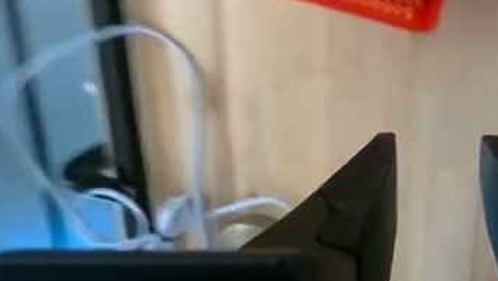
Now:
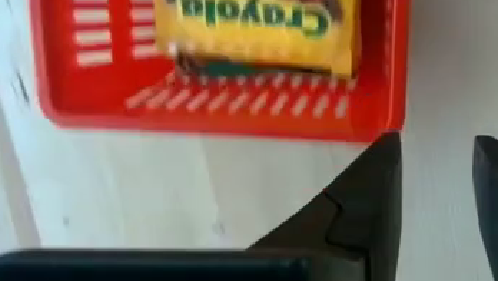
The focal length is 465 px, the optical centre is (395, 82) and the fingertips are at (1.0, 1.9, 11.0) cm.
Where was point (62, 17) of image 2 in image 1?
out of view
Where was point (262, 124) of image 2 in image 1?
[366, 12]
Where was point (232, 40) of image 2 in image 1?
out of view
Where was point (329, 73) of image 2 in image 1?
out of view
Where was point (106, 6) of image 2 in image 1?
out of view
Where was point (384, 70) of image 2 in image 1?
out of view
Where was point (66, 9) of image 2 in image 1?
out of view
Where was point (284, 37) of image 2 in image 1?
out of view
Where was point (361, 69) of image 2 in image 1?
out of view
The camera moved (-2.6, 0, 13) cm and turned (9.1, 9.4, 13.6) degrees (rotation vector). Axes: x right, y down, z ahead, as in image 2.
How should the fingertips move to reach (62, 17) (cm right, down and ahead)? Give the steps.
In image 1: out of view, so can't triangulate
Estimated depth ~ 14.7 cm
Right of the camera ~ -10.7 cm
Down from the camera ~ -2.1 cm
From the fingertips = (right, down, depth) - fingertips = (-10.7, -2.1, 14.7) - (1.0, 1.9, 11.0) = (-11.7, -4.0, 3.7) cm
If I closed now, would that point be between the fingertips? no
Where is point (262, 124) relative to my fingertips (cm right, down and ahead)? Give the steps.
In image 1: (366, 12)
Lens distortion: small, but the shift is too small to rely on once the turn is undone
Estimated depth ~ 14.3 cm
Right of the camera = (x - centre x) * depth / focal length = (262 - 395) * 14.3 / 465 = -4.1 cm
Down from the camera = (y - centre y) * depth / focal length = (124 - 82) * 14.3 / 465 = 1.3 cm
From the fingertips = (right, down, depth) - fingertips = (-4.1, 1.3, 14.3) - (1.0, 1.9, 11.0) = (-5.1, -0.6, 3.3) cm
If I closed now, would that point be between the fingertips? no
